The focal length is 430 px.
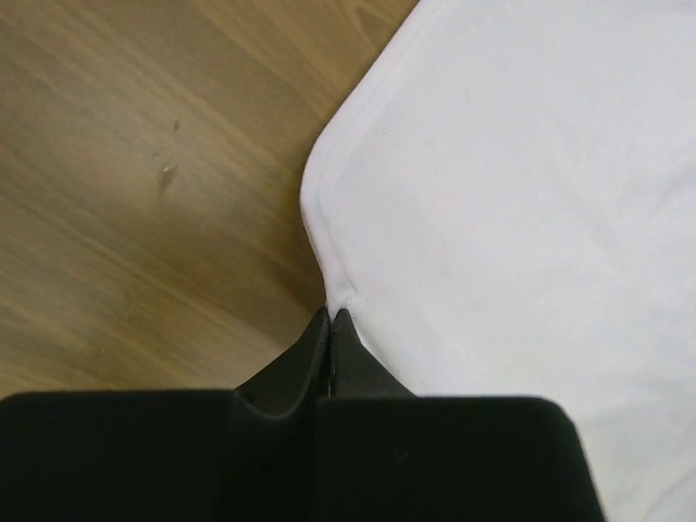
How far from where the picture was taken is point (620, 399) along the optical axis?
349 millimetres

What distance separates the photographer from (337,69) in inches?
8.61

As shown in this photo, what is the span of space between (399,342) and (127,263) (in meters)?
0.151

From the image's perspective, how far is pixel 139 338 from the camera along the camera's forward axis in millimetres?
196

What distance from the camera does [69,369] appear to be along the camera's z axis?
0.185 metres

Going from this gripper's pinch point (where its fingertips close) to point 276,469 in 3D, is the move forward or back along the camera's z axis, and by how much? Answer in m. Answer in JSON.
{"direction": "back", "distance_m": 0.095}

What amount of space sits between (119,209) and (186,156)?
38mm

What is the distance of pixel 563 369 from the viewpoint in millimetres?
316

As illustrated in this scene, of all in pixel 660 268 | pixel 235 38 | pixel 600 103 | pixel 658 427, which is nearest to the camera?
pixel 235 38

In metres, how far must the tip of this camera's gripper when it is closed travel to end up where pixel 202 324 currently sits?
0.088

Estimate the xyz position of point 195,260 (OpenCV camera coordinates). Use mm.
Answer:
(-74, -3, 202)

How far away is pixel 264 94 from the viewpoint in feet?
0.675

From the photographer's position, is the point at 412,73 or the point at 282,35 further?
the point at 412,73

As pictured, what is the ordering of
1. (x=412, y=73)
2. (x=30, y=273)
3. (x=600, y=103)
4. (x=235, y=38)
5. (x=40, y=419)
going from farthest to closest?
(x=600, y=103)
(x=412, y=73)
(x=235, y=38)
(x=30, y=273)
(x=40, y=419)

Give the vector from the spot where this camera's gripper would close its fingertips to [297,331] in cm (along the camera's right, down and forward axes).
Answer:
(-2.2, 1.6, 7.8)

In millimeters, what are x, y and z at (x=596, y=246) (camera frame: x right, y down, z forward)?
(183, -15, 314)

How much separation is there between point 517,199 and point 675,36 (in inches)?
7.74

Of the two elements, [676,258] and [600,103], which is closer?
[600,103]

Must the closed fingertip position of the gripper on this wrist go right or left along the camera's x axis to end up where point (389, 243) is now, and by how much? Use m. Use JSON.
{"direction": "right", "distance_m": 0.029}

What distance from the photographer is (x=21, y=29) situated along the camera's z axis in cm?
16.6

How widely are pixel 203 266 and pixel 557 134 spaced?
24.2 centimetres

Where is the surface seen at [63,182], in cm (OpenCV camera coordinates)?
(-12.1, -3.5, 17.7)

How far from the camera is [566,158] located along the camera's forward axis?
0.291 metres

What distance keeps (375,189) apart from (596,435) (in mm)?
279

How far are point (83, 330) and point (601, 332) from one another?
1.133 ft

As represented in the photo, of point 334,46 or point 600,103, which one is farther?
point 600,103

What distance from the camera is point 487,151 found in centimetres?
26.3
